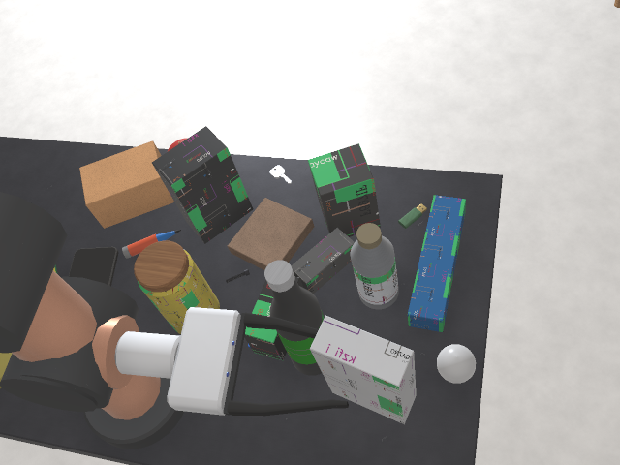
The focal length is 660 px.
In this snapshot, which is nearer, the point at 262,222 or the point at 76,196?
the point at 262,222

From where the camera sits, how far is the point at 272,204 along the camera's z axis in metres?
1.01

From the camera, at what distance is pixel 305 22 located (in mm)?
2189

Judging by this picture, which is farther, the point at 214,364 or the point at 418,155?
the point at 418,155

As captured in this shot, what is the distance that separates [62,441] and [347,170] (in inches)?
20.90

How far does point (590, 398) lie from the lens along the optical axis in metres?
1.39

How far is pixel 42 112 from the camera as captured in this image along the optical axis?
2.17 metres

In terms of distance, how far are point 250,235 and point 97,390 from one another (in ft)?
1.19

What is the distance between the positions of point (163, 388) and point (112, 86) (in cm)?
155.2

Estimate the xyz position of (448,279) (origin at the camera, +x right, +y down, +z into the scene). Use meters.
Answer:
(0.184, 0.063, 0.878)

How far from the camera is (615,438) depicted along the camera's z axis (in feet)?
4.40

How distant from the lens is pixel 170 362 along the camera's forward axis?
700 millimetres

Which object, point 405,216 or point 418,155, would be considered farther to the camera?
point 418,155

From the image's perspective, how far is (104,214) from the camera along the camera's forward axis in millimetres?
1046

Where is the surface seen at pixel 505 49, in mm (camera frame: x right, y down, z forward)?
(585, -548, 1972)

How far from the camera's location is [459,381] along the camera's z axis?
0.81 m

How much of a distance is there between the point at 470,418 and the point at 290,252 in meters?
0.34
